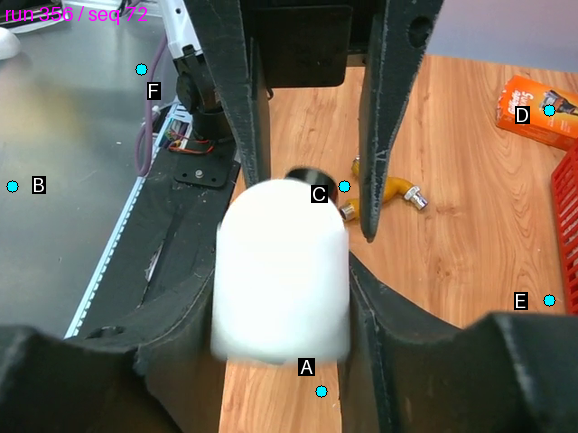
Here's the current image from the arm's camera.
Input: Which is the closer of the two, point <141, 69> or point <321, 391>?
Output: It's point <321, 391>.
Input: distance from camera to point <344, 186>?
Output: The camera is 52.6 centimetres from point <344, 186>.
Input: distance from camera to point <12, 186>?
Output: Point <12, 186> sits about 50.1 centimetres away.
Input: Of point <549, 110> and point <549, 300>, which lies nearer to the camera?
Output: Should be point <549, 300>.
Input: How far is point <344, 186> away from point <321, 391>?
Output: About 25.9 centimetres, straight-line.
